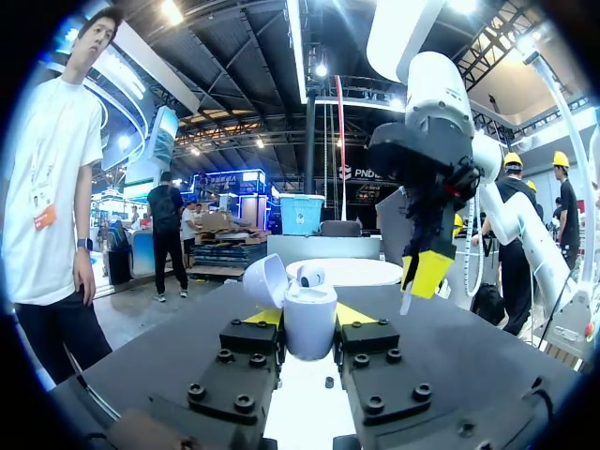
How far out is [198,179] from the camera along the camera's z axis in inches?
217.48

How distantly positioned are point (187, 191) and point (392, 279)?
6.512 meters

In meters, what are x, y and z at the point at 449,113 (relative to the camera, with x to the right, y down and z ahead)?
(0.155, -0.128, 0.148)

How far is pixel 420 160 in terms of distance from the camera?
153mm

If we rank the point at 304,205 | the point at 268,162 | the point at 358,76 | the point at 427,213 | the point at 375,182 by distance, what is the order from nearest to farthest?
the point at 427,213, the point at 304,205, the point at 358,76, the point at 375,182, the point at 268,162

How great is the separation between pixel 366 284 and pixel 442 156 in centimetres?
62.3

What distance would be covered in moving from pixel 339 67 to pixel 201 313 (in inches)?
148.41

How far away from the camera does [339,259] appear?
1.370 m

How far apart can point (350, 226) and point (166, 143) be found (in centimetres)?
334.1

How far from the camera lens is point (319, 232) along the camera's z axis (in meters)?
1.476

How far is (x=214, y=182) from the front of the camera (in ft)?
18.201

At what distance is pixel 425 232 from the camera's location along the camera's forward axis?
16.5 centimetres

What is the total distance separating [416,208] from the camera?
7.38 inches

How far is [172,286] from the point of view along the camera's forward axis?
92.47 inches

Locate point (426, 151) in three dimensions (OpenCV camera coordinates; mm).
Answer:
(104, -70, 144)

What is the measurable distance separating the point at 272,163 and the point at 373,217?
359.2 cm

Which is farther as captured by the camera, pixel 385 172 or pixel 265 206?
pixel 265 206

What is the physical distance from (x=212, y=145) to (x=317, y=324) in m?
6.866

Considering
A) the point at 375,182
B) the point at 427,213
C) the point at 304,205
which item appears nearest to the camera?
the point at 427,213

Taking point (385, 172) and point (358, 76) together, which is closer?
point (385, 172)

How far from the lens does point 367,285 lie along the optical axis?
68.8cm

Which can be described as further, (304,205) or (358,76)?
(358,76)

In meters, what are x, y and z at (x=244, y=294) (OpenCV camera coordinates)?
(-0.181, 0.182, 0.510)
